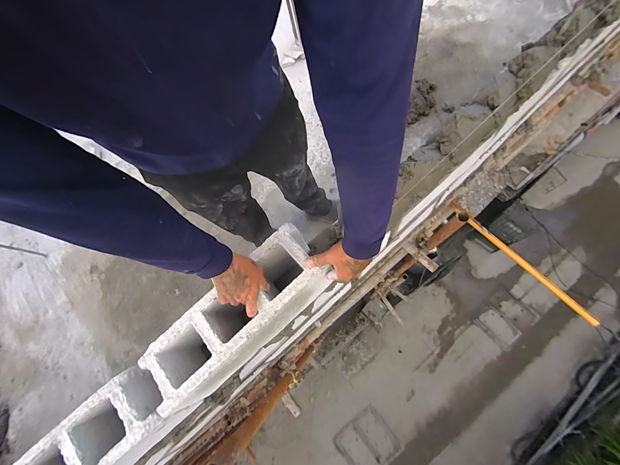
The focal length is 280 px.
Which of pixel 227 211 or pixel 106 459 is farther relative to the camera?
pixel 227 211

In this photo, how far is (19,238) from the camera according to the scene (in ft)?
4.35

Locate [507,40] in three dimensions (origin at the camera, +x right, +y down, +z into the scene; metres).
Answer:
(0.881, -0.858, 1.243)

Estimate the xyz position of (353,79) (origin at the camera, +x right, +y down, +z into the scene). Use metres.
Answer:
(0.038, -0.134, 0.244)

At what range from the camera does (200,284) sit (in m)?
1.17

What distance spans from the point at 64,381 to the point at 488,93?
1.79 m

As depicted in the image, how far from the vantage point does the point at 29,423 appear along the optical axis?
41.78 inches

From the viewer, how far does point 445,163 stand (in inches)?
27.82

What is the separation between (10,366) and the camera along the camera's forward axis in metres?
1.16

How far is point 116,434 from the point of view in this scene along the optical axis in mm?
550

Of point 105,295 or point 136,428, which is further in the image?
point 105,295

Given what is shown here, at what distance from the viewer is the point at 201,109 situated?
0.852 ft

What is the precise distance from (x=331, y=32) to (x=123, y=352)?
1361mm

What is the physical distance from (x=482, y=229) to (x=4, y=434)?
315.5cm

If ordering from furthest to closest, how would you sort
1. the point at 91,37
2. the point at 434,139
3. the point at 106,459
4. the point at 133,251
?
the point at 434,139
the point at 106,459
the point at 133,251
the point at 91,37

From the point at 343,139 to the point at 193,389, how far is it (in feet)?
1.57

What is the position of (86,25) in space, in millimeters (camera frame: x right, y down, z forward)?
(-129, -119, 160)

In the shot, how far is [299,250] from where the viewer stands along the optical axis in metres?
0.53

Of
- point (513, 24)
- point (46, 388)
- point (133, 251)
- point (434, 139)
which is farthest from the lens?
point (513, 24)

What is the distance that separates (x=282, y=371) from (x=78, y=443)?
1.00 meters

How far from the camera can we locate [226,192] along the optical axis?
665mm

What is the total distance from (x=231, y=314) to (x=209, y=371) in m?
0.17

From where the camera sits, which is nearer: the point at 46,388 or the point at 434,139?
the point at 434,139
